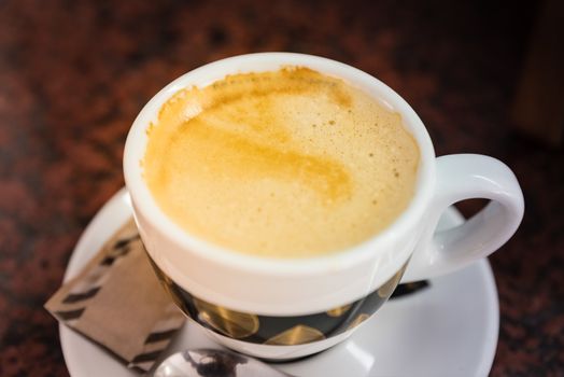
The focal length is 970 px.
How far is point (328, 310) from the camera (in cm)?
27.3
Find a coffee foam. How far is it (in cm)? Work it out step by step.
Location: (280, 164)
Edges: (144, 157), (416, 170)
Size in pixels = √((416 - 144)² + (170 - 157)²) = 272 px
True size ≈ 8.2 cm
Depth = focal length × true size / size in pixels = 970 × 8.2 / 272 = 29.2 cm
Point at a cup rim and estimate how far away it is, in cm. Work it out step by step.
Location: (267, 262)
Edges: (125, 156), (433, 178)
Size in pixels = √((433 - 125)² + (178 - 156)²) = 309 px
True size ≈ 8.9 cm
Depth = focal length × true size / size in pixels = 970 × 8.9 / 309 = 27.9 cm
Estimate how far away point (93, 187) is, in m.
0.392
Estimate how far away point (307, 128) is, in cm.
30.6
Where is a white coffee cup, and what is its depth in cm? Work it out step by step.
Location: (330, 279)
Edges: (153, 260), (521, 208)
Size in pixels = √((521 - 153)² + (260 - 208)²) = 372 px
True size ≈ 10.7 cm
Depth = focal length × true size / size in pixels = 970 × 10.7 / 372 = 27.9 cm
